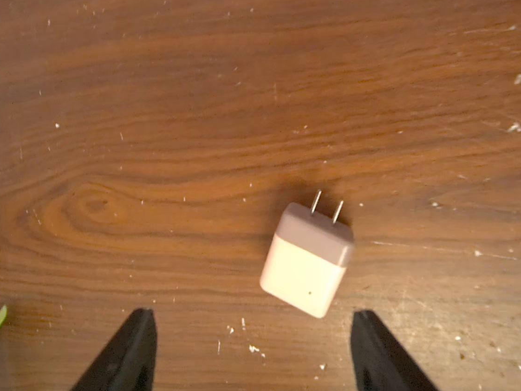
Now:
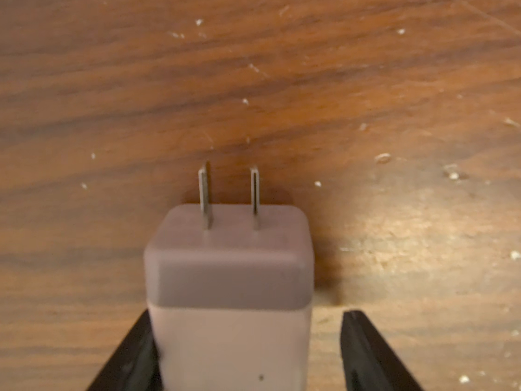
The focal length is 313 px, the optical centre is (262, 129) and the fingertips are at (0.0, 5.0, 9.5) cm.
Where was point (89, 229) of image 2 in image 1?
[243, 222]
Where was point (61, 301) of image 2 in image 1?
[222, 262]
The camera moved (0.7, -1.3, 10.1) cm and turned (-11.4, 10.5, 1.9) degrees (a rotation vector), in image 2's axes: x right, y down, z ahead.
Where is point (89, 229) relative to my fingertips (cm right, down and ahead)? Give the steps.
In image 1: (243, 222)
Lens distortion: small
Without the rotation = (243, 222) rotated by (11.4, -10.5, -1.9) degrees = (188, 160)
Disparity in x = 188 − 89 = 99 px
Pixels from centre = 188 − 262 = -74 px
Depth = (focal length × move right − pixels from centre × move ahead) / disparity = (313 × 0.7 − (-74) × 10.1) / 99 = (219.1 − (-747.4)) / 99 = 966.5 / 99 = 9.8 cm
Right of the camera ≈ -5.4 cm
Down from the camera ≈ 2.9 cm
From the fingertips = (right, down, depth) − fingertips = (-5.4, 2.9, 9.8) − (0.0, 5.0, 9.5) = (-5.4, -2.1, 0.3) cm
Between the fingers? no
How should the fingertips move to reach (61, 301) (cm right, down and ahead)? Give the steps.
In image 1: (222, 262)
Lens distortion: small
Without the rotation = (222, 262) rotated by (11.4, -10.5, -1.9) degrees = (169, 199)
Disparity in x = 169 − 61 = 108 px
Pixels from centre = 169 − 262 = -93 px
Depth = (focal length × move right − pixels from centre × move ahead) / disparity = (313 × 0.7 − (-93) × 10.1) / 108 = (219.1 − (-939.3)) / 108 = 1158.4 / 108 = 10.7 cm
Right of the camera ≈ -6.9 cm
Down from the camera ≈ 5.5 cm
From the fingertips = (right, down, depth) − fingertips = (-6.9, 5.5, 10.7) − (0.0, 5.0, 9.5) = (-6.9, 0.5, 1.2) cm
Between the fingers? no
